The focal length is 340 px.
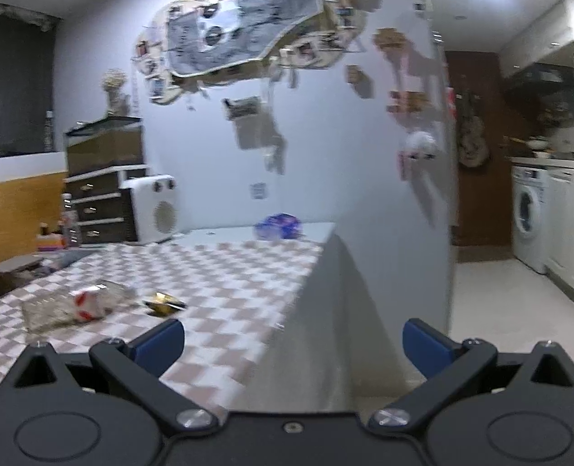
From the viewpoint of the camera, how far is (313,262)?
70.7 cm

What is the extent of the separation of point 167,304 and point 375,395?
1102 millimetres

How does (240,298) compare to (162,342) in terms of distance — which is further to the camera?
(240,298)

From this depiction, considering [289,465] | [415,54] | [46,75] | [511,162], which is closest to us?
[289,465]

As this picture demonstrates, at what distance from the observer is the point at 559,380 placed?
61 millimetres

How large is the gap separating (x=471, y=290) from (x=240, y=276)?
6.730ft

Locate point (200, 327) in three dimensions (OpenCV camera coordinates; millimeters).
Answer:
(-127, 137, 471)

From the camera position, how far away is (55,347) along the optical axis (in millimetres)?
413

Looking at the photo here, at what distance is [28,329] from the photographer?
441mm

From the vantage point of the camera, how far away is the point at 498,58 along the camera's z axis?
2.499m

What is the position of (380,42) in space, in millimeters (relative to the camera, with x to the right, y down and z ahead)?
(302, -631, 960)

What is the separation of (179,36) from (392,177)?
3.276ft

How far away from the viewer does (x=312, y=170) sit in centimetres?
115.3

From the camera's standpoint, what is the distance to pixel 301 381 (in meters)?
0.540

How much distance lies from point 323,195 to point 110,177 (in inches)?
30.89

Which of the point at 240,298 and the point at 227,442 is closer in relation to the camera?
the point at 227,442

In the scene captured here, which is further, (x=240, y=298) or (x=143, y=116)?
(x=143, y=116)

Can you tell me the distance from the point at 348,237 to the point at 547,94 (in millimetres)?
2705

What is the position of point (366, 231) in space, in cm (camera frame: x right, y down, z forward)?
(27.5, -0.4, 115.1)

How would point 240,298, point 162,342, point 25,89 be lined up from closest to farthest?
point 162,342 < point 240,298 < point 25,89

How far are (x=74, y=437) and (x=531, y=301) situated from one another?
2422 millimetres

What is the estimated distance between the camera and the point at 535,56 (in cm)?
179.9

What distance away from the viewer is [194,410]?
5.9 centimetres
